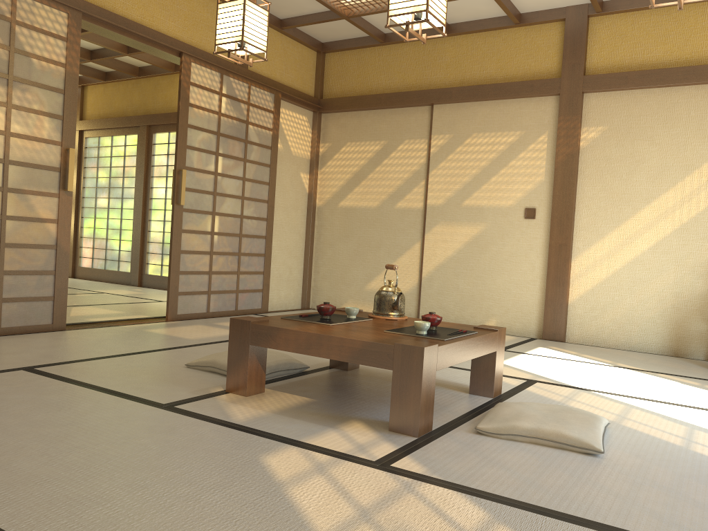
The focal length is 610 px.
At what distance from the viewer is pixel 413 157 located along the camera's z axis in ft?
20.9

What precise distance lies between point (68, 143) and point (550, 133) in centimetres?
404

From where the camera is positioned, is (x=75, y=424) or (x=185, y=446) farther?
(x=75, y=424)

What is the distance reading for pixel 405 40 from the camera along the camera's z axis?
320 centimetres

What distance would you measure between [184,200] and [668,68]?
4.17m

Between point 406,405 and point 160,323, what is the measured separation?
10.5 ft

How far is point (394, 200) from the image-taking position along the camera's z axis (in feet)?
21.3

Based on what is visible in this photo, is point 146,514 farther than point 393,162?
No

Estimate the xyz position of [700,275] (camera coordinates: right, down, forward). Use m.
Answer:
(2.81, 0.08, 4.97)

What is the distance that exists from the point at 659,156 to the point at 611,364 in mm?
1929

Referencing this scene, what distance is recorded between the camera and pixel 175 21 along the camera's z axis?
519cm

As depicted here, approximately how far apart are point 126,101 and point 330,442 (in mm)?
7813

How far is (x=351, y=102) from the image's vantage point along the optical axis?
666cm

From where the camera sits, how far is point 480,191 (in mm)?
5960

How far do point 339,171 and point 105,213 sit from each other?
13.4ft

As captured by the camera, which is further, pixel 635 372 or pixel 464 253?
pixel 464 253

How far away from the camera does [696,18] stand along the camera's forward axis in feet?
16.4

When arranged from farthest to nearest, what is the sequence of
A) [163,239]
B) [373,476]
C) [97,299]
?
1. [163,239]
2. [97,299]
3. [373,476]

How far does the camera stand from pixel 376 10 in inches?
222

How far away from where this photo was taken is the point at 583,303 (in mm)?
5446

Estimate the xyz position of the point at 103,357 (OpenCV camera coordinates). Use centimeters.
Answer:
(-142, 52, 348)

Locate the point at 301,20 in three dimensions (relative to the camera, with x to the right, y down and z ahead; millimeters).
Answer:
(-519, -2437, 6096)

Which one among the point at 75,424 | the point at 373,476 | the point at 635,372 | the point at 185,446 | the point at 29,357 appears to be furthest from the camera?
the point at 635,372
